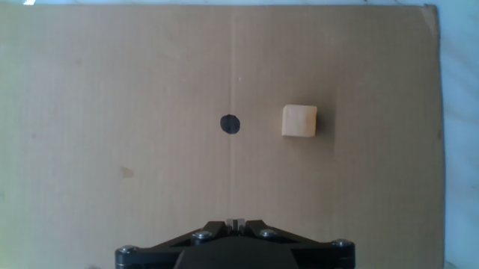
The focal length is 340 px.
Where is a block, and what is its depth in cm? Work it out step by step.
Pixel: (298, 114)
Edges: (282, 119), (316, 122)
Span in pixels = √((316 − 282)² + (122 − 119)²) = 34 px
Actual span ≈ 3.3 cm
Distance from the camera = focal length × actual span / span in pixels = 340 × 3.3 / 34 = 33.0 cm
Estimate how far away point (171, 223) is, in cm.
34.9
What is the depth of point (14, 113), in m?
0.36
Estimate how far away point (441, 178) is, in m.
0.35
